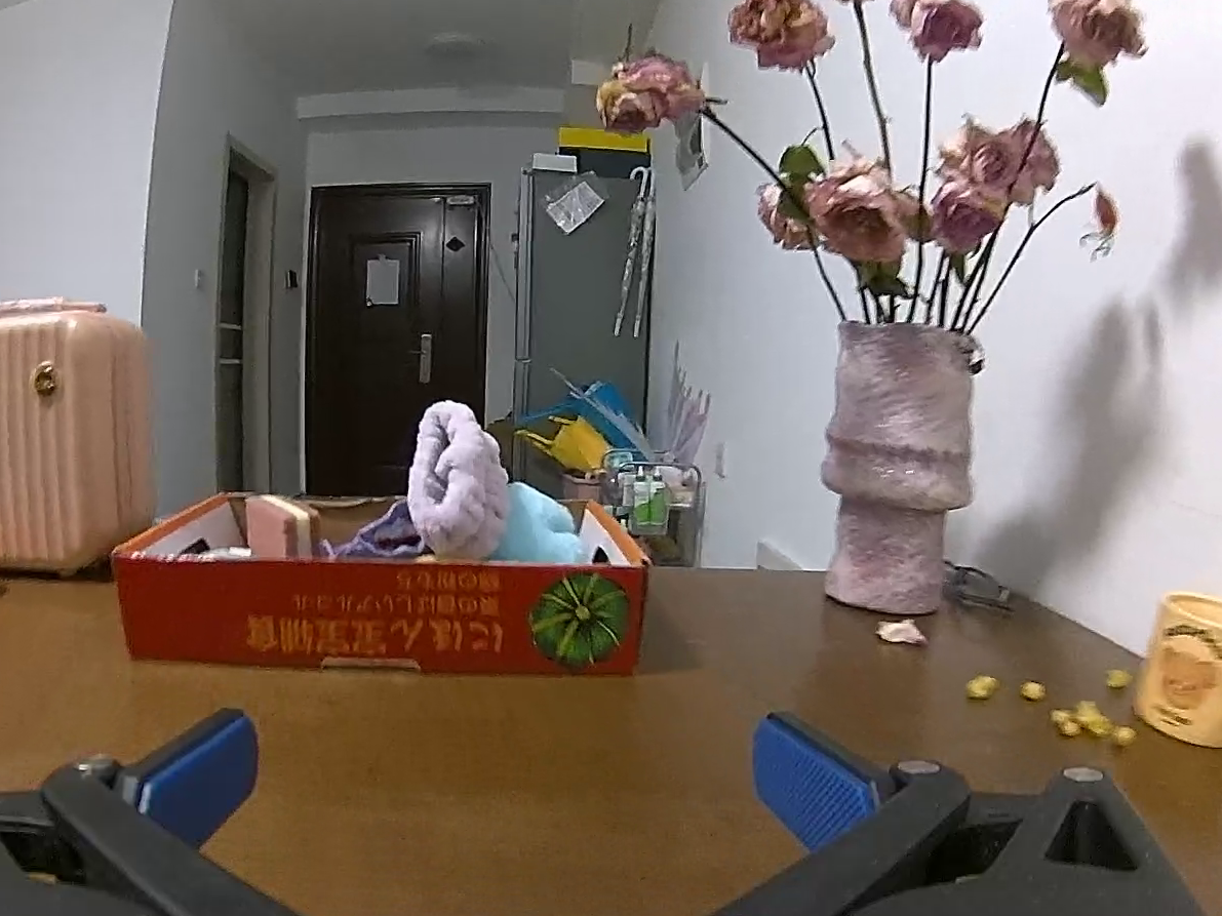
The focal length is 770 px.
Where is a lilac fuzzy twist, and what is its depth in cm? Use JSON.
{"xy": [457, 480], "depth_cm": 45.1}
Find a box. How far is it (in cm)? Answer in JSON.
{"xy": [189, 605], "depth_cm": 43.4}
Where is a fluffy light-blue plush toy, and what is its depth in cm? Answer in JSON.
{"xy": [537, 522], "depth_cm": 49.9}
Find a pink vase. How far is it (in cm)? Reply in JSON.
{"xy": [902, 425], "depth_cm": 54.3}
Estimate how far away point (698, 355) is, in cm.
224.3
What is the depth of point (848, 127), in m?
1.056
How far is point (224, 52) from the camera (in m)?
2.928
